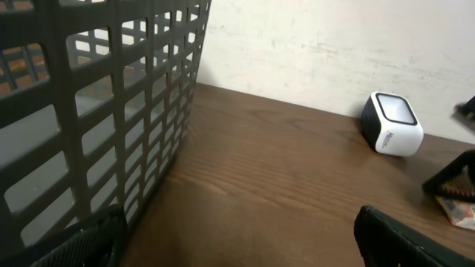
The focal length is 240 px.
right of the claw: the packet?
Yes

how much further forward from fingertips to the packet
About 19 centimetres

